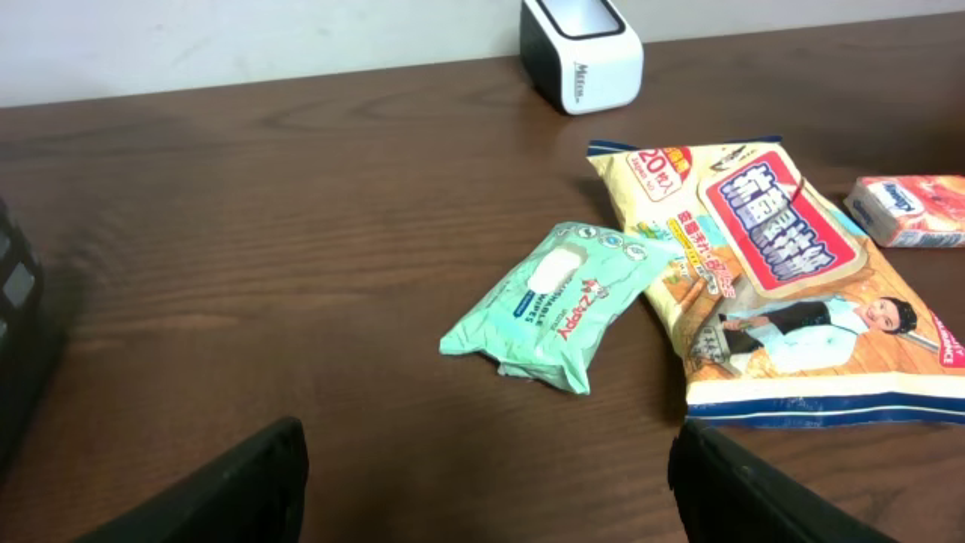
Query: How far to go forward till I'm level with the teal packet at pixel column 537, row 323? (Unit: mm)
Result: Around 140 mm to go.
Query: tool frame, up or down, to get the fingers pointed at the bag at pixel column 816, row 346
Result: In the gripper's frame, the vertical direction toward the bag at pixel column 816, row 346 is down.
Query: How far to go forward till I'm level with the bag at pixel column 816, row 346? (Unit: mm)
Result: Around 103 mm to go.
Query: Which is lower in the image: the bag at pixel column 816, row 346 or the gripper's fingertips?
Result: The gripper's fingertips are lower in the image.
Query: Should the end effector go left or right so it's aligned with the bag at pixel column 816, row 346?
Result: I'd say right.
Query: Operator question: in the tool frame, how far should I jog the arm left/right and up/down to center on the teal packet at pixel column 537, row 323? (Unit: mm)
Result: Shift 27 mm to the right and 59 mm down.
